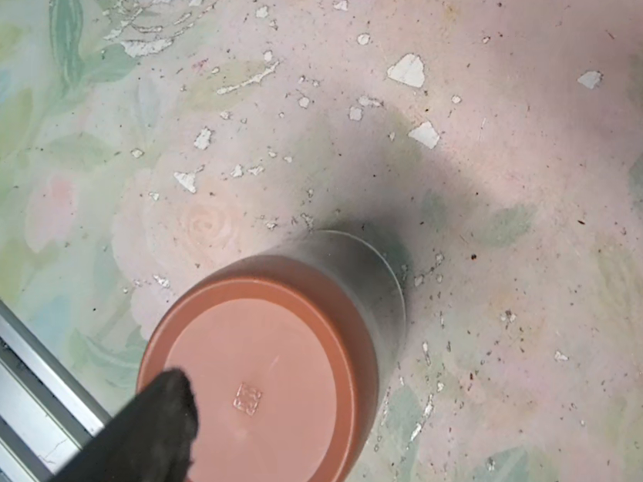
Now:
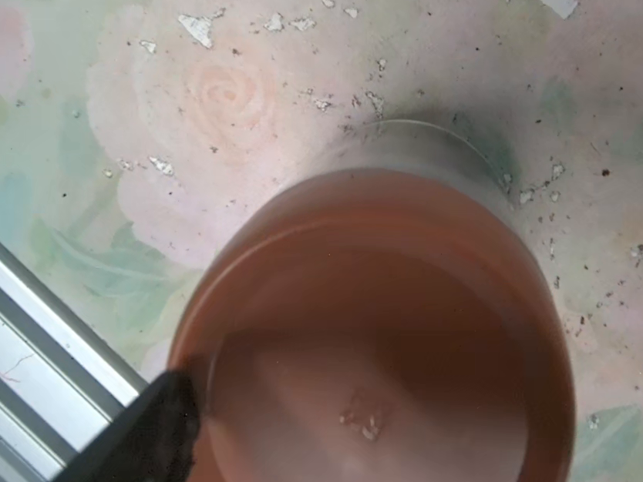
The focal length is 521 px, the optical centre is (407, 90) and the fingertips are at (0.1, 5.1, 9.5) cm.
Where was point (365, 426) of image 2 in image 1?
[248, 407]
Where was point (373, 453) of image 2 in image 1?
[252, 424]
